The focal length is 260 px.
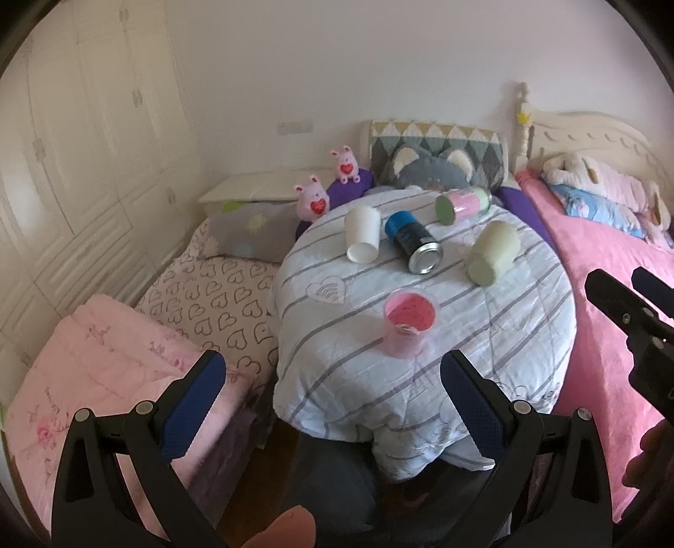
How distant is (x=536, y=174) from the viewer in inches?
38.47

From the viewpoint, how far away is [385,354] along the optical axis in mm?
312

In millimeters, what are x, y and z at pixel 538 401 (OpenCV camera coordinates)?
(285, 169, 240)

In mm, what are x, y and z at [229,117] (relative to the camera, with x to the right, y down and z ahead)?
(-708, -1113, 1454)

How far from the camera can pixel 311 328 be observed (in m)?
0.36

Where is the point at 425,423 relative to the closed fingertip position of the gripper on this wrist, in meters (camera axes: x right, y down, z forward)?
(0.114, 0.140, 0.134)

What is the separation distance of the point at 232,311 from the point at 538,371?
1.00 metres

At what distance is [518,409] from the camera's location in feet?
0.20

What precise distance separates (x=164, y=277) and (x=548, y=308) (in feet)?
5.21

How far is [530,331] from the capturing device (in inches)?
11.26

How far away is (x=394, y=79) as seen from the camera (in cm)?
101.6

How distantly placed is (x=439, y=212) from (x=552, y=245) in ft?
1.65

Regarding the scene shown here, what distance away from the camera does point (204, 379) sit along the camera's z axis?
0.09 m

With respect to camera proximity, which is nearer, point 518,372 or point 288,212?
point 518,372

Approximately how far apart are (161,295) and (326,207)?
96.2 centimetres

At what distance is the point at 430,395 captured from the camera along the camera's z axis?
0.27 metres

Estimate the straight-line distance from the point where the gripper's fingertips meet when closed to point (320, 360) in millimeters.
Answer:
214

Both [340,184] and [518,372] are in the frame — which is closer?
[518,372]

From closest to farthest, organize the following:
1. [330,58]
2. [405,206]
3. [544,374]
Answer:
[544,374] < [405,206] < [330,58]

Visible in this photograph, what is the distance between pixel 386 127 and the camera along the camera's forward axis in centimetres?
111.2

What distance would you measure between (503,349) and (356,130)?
137.7 centimetres

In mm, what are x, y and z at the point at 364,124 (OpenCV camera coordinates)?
(171, -800, 1175)

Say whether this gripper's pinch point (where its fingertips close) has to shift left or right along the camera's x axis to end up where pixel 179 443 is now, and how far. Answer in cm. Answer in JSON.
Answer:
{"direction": "left", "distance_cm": 5.1}

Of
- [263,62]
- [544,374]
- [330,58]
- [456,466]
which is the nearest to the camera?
[544,374]

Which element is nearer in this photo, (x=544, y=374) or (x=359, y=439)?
(x=544, y=374)

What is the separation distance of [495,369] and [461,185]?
92.6cm

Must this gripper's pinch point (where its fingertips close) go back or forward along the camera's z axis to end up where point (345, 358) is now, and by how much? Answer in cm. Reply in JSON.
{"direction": "forward", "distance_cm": 18.9}
